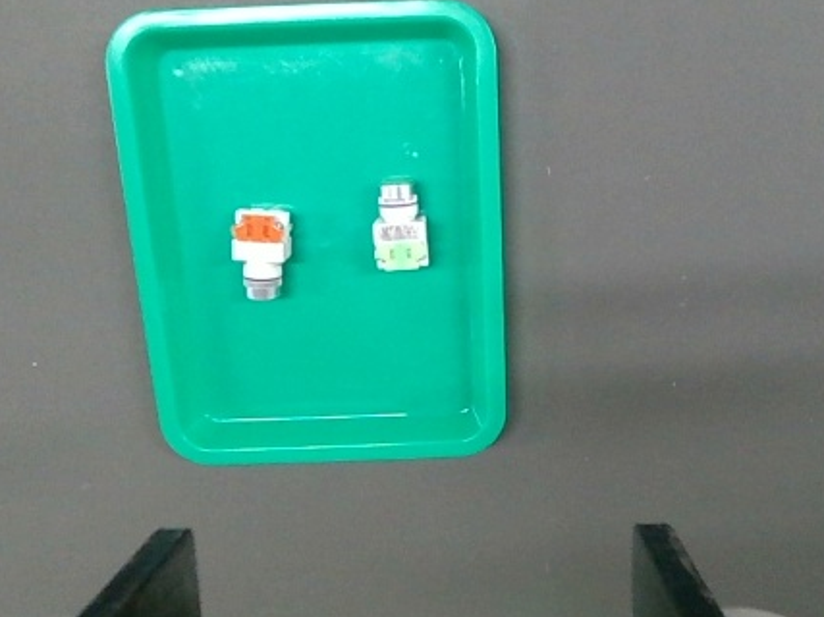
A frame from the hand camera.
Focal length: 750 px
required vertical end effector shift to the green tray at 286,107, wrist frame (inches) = 6.4 up
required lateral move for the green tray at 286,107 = left
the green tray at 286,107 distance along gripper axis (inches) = 15.3
